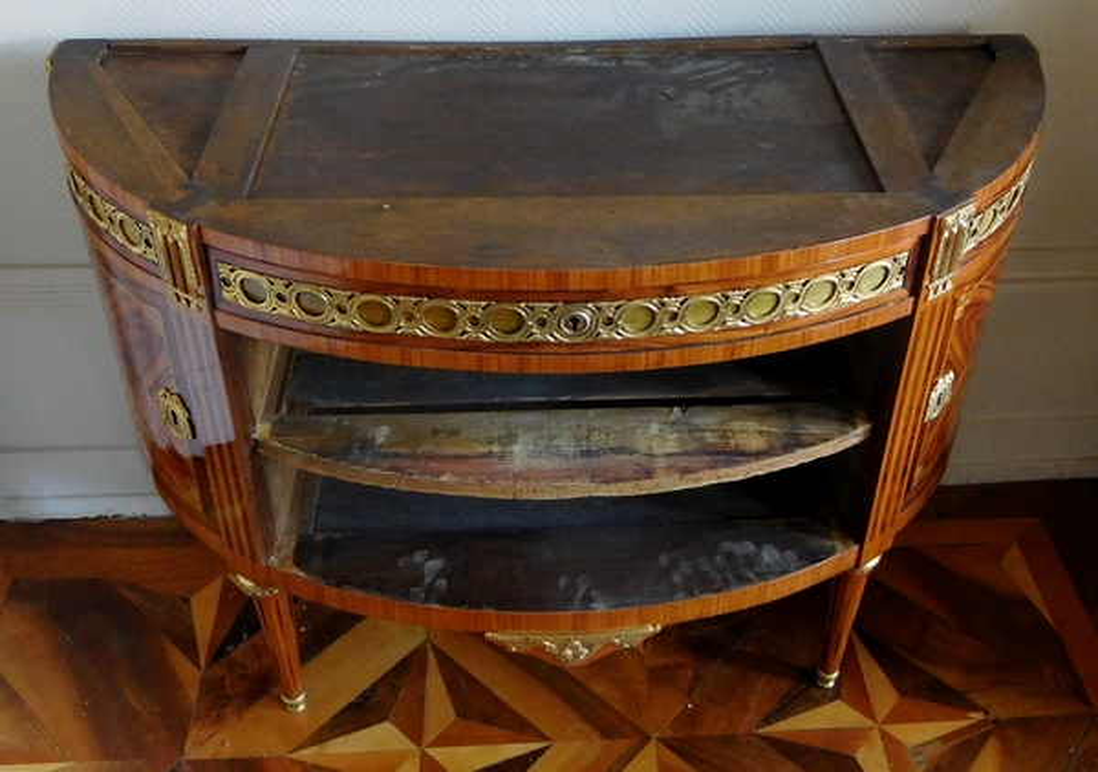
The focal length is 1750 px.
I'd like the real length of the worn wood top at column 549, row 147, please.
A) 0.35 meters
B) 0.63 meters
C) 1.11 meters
C)
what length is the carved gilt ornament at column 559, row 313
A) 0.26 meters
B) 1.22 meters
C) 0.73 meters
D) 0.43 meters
C)
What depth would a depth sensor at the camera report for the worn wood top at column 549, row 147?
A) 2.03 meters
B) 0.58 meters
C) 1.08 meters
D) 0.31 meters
A)
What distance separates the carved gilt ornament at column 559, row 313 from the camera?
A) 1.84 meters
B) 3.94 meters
A)
